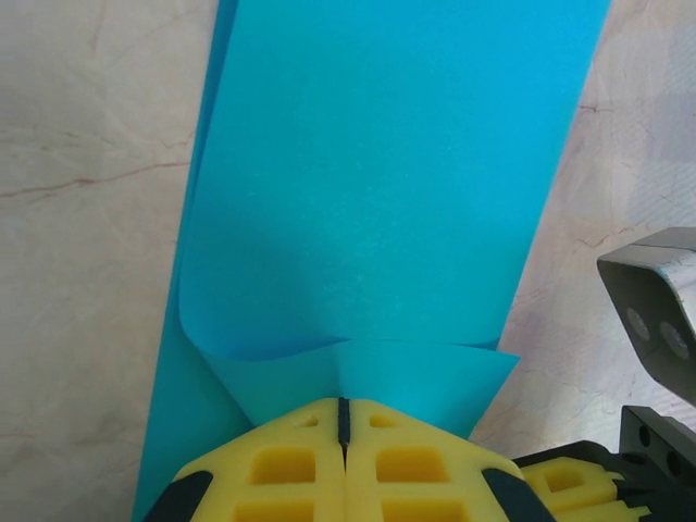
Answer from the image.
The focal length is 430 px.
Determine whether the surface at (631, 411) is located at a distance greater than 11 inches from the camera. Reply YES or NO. NO
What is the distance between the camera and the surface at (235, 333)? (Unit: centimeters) It's roughly 7.5 centimeters from the lens.
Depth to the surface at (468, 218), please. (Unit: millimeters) 110 millimeters from the camera.
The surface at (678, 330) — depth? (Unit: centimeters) Estimated at 10.2 centimeters.
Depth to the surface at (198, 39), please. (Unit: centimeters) Close to 6.1 centimeters.
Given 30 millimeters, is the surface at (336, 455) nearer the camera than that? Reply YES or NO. NO
